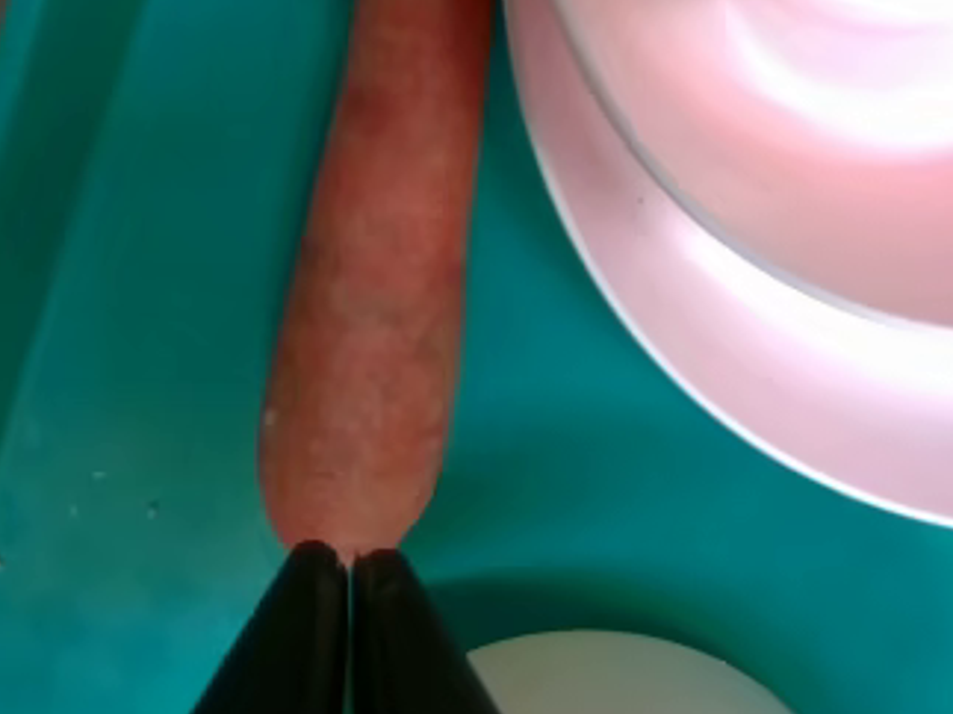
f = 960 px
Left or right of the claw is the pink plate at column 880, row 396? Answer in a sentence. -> With respect to the fingers, the pink plate at column 880, row 396 is located on the right.
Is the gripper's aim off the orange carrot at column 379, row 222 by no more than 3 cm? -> Yes
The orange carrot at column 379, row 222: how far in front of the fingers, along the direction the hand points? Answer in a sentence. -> The remaining forward travel before the fingers are even with the orange carrot at column 379, row 222 is 5.3 cm.
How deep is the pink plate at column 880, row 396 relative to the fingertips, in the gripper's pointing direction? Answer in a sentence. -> The along-axis distance from the fingertips to the pink plate at column 880, row 396 works out to 5.9 cm.
